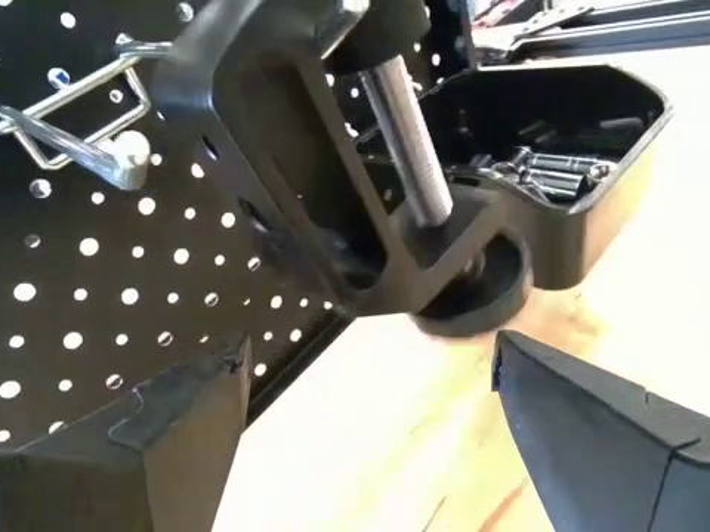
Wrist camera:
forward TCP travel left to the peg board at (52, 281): 58 millimetres
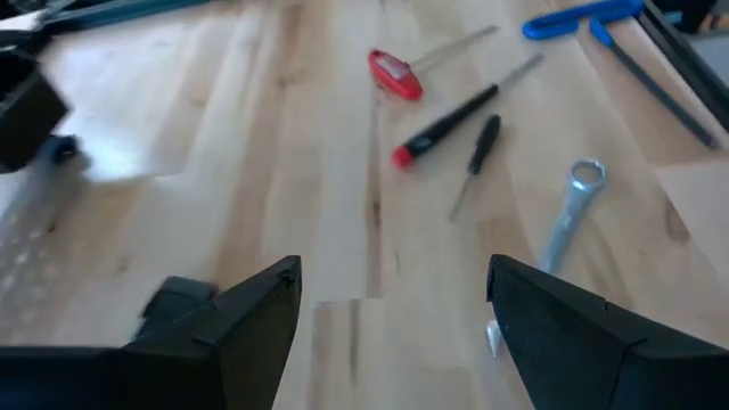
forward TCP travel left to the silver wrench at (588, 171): 141 millimetres
